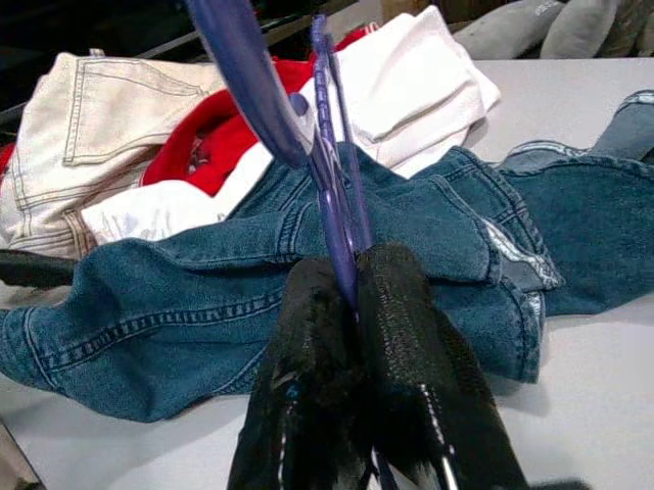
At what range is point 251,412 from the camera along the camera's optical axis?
2.37 inches

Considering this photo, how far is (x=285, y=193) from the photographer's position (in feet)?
1.005

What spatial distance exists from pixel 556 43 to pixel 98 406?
125.3cm

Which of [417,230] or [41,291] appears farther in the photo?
[41,291]

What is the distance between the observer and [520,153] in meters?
0.350

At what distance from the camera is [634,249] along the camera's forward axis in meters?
0.233

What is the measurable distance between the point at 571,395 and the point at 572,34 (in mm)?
1128

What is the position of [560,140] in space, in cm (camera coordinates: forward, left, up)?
(40.6, -23.0, 10.1)

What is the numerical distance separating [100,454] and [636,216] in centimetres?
33.4

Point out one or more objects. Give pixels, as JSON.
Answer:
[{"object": "wire", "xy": [333, 173]}]

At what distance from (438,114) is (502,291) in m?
0.264

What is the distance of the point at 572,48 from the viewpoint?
40.58 inches

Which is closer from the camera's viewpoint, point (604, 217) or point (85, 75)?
point (604, 217)

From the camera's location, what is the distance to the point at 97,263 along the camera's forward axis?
8.59 inches

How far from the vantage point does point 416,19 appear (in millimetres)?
445

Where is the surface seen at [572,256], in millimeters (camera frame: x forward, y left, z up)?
(246, -146, -8)

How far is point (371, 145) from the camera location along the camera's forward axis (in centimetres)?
37.7

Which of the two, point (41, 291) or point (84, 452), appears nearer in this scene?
point (84, 452)
